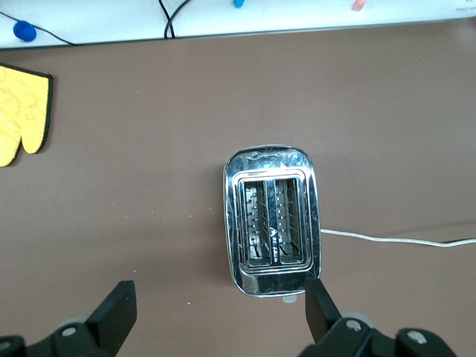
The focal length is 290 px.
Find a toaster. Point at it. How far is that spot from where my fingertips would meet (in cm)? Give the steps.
Where the fingertips would meet: at (220, 284), depth ≈ 16.4 cm
Toaster: at (273, 219), depth ≈ 46.8 cm
Forward = object depth − fingertip depth = 46.8 − 16.4 = 30.4 cm
Right of the fingertips ≈ 6.5 cm
Down from the fingertips ≈ 0.5 cm
Distance = √(forward² + right² + down²) = √(30.4² + 6.5² + 0.5²) = 31.1 cm
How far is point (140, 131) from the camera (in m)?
0.65
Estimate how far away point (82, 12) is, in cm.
65.4
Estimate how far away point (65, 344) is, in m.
0.10
